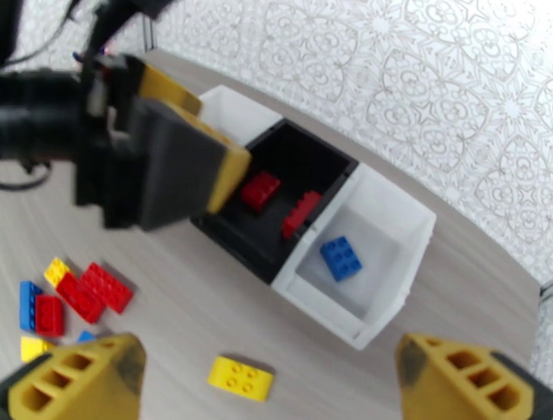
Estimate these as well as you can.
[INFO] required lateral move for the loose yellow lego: left
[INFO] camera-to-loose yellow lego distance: 25 centimeters
